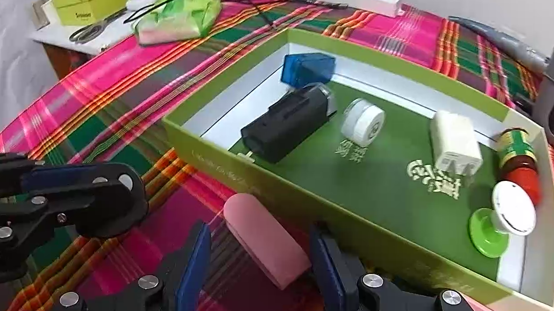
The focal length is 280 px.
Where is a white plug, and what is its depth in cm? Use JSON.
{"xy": [453, 146], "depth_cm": 13.8}
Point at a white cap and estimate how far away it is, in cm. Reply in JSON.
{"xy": [362, 122], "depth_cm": 15.2}
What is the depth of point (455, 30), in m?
0.313
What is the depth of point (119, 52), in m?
0.320
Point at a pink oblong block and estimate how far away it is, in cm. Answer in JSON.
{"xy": [266, 244], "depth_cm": 11.3}
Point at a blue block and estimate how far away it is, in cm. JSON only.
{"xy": [306, 68], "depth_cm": 18.3}
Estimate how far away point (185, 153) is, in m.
0.162
